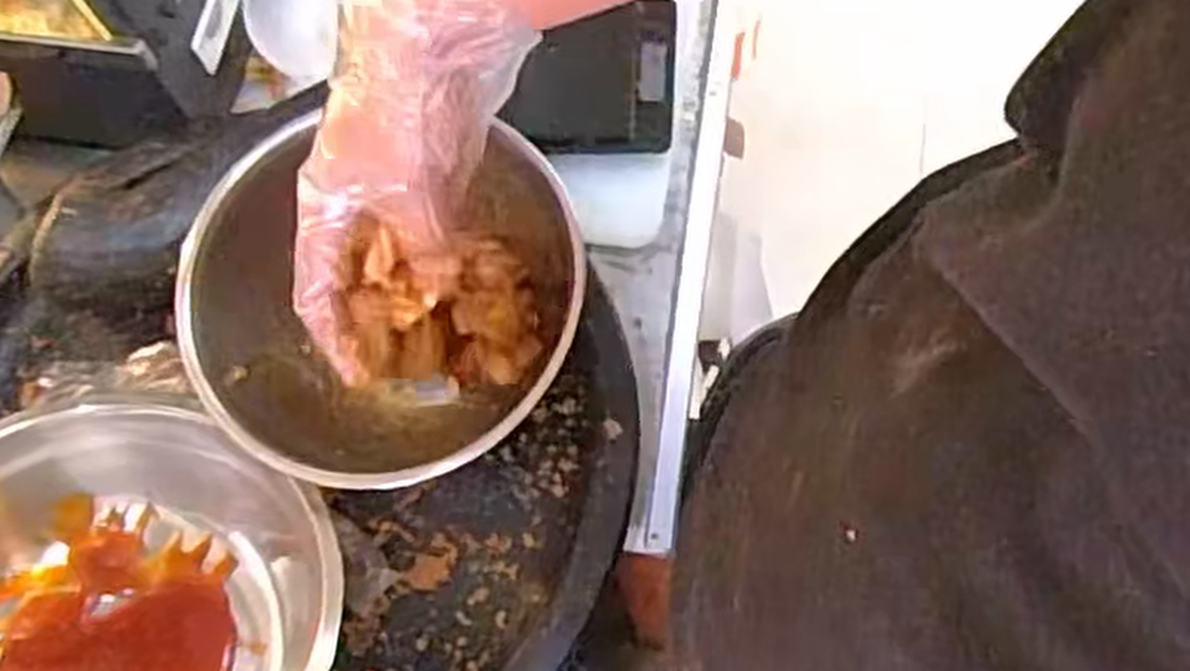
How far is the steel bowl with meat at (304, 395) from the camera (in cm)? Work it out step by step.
Opposite edges: (174, 295), (585, 295)
Actual span ≈ 20.7 cm
Span in pixels = 585 − 174 = 411 px
Focal length ≈ 1070 px
Distance from the camera = focal length × actual span ÷ span in pixels = 1070 × 20.7 ÷ 411 = 53.9 cm
